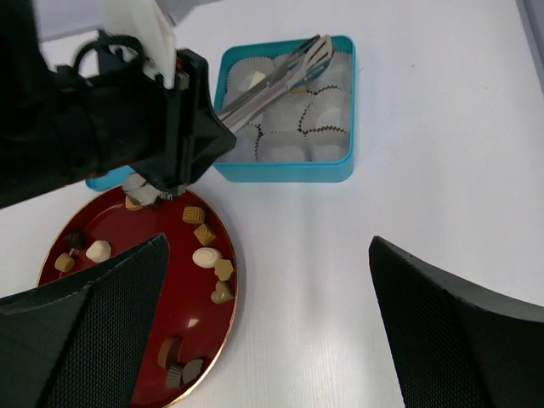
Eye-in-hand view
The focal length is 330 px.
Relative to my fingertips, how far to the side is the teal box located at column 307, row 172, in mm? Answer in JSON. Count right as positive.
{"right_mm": 43}
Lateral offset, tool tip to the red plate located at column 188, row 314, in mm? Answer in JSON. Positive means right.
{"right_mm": -106}
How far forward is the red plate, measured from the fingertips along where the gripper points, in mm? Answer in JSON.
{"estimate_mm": 80}
